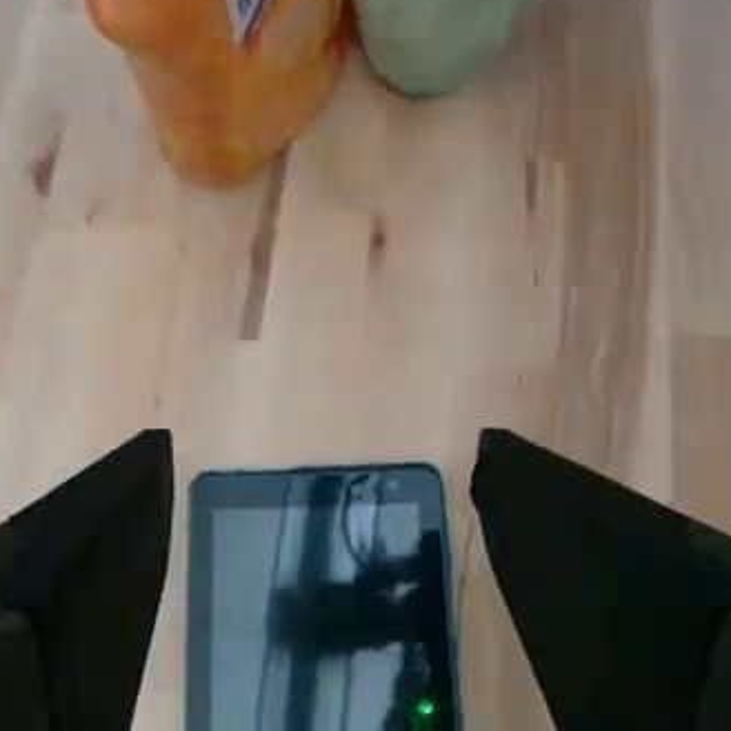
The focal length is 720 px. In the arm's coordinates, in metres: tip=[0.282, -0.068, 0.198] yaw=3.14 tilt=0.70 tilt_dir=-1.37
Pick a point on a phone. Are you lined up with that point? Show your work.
Phone: pixel (318, 541)
Where the gripper would land if lowered straight down: (381, 545)
Error right in the image: about -0.028 m
Error up in the image: about 0.003 m
Image right, in the arm's axes = (cos(yaw), sin(yaw)) = (cos(3.14), sin(3.14)) = (-1.000, 0.002)
Image up, in the arm's axes = (-sin(yaw), cos(yaw)) = (-0.002, -1.000)
Move = error right * image right + error up * image up = -0.028 * (-1.000, 0.002) + 0.003 * (-0.002, -1.000) = (0.028, -0.003) m
Goal = tip + move = (0.282, -0.068) + (0.028, -0.003) = (0.310, -0.071) m
Length of the move = sqrt(0.028^2 + (-0.003)^2) = 0.028 m
Lined up (within 0.02 m)? 0.028 >= 0.02, so no
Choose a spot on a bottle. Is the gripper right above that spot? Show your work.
Bottle: pixel (214, 1)
Where the gripper would land if lowered straight down: (381, 545)
Error right in the image: about -0.049 m
Error up in the image: about 0.201 m
Image right, in the arm's axes = (cos(yaw), sin(yaw)) = (cos(3.14), sin(3.14)) = (-1.000, 0.002)
Image up, in the arm's axes = (-sin(yaw), cos(yaw)) = (-0.002, -1.000)
Move = error right * image right + error up * image up = -0.049 * (-1.000, 0.002) + 0.201 * (-0.002, -1.000) = (0.049, -0.201) m
Goal = tip + move = (0.282, -0.068) + (0.049, -0.201) = (0.331, -0.269) m
Length of the move = sqrt(0.049^2 + (-0.201)^2) = 0.207 m
Lined up (within 0.02 m)? 0.207 >= 0.02, so no
